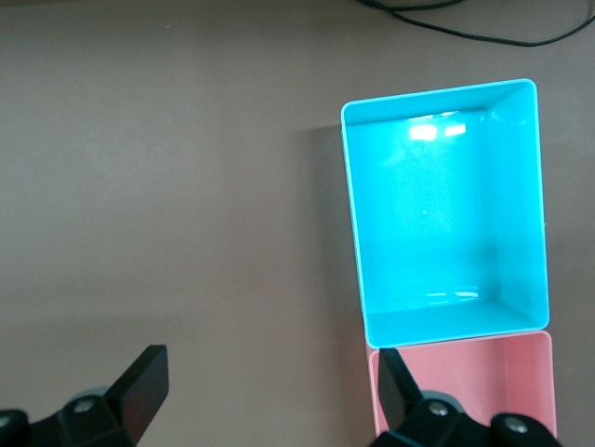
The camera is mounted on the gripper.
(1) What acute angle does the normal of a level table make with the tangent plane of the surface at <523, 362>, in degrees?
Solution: 12°
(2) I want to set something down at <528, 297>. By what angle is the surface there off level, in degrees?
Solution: 87°
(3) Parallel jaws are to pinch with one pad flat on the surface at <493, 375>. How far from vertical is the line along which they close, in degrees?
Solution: 1°
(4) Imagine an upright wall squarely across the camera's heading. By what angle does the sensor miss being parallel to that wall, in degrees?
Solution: 84°
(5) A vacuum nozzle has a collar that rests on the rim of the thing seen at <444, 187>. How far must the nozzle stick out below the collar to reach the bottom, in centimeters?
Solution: 9.6 centimeters
